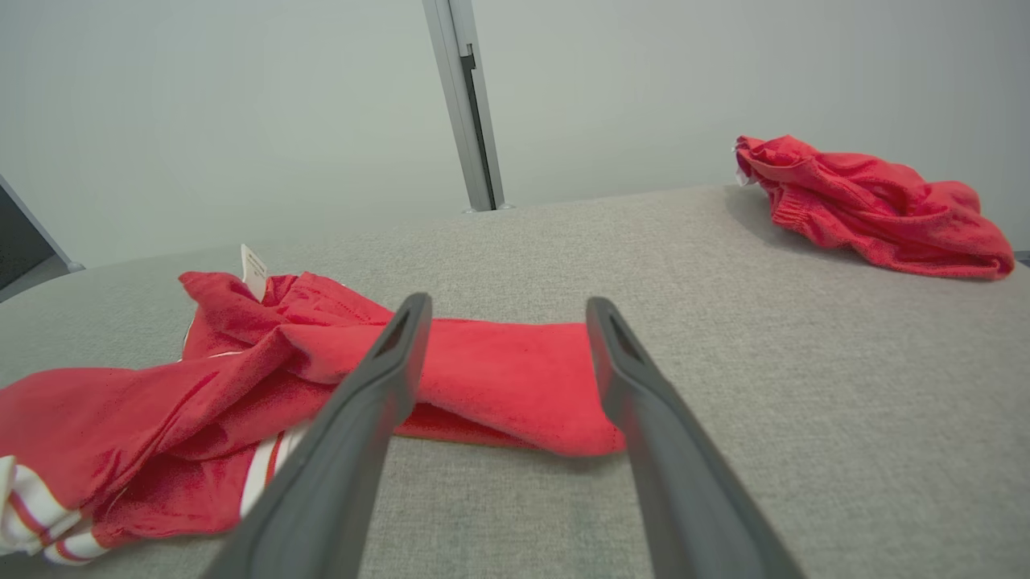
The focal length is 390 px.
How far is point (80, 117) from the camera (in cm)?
66.4
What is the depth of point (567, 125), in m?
0.62
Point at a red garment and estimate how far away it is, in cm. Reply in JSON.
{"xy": [869, 206], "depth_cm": 24.1}
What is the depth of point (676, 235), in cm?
30.6
